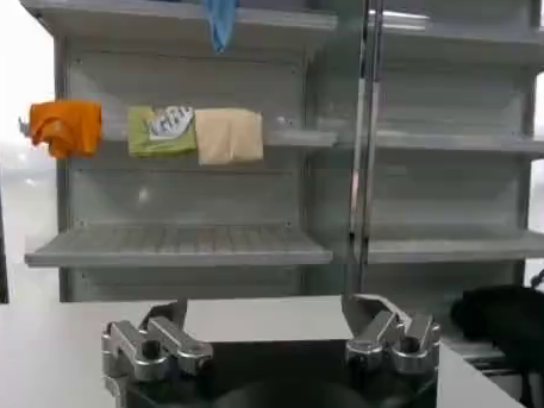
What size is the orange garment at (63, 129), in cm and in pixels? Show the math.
Real size ≈ 18.6 cm
Opposite edges: (30, 129), (100, 129)
Size in the image = 100 - 30 = 70 px
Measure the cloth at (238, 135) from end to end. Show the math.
Real size ≈ 18.8 cm
Opposite edges: (197, 137), (262, 134)
Size in the image = sqrt((262 - 197)^2 + (137 - 134)^2) = 65 px
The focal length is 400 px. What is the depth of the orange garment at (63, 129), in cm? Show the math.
Depth = focal length * real size / size in the image = 400 * 18.6 / 70 = 106.3 cm
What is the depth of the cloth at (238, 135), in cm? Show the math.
Depth = focal length * real size / size in the image = 400 * 18.8 / 65 = 115.7 cm
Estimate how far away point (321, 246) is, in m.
1.303
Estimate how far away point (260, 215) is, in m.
1.571
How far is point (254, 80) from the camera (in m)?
1.515
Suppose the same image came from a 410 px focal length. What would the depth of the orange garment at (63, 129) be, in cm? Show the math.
Depth = focal length * real size / size in the image = 410 * 18.6 / 70 = 108.9 cm
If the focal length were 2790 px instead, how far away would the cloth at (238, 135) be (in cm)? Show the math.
Depth = focal length * real size / size in the image = 2790 * 18.8 / 65 = 807.0 cm
